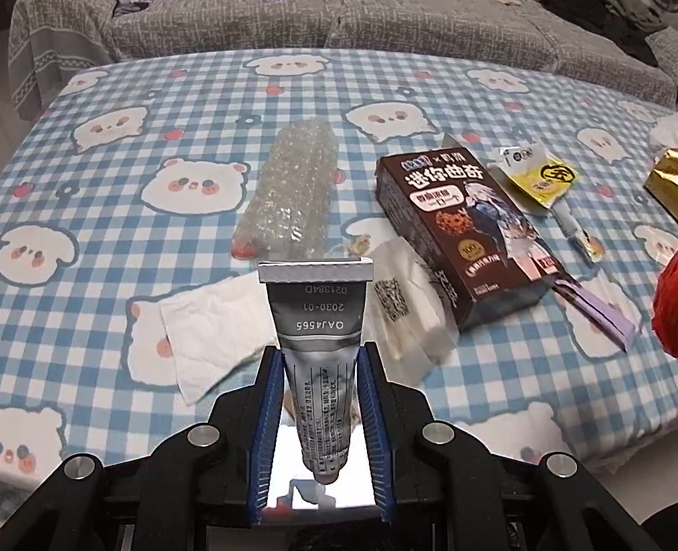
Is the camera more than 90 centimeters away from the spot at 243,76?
no
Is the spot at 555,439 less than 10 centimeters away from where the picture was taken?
no
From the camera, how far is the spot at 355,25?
roughly 88.3 centimeters
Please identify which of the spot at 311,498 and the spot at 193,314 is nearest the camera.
the spot at 311,498
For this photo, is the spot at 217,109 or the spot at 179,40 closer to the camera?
the spot at 217,109
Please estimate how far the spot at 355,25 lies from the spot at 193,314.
roughly 90.0 centimeters
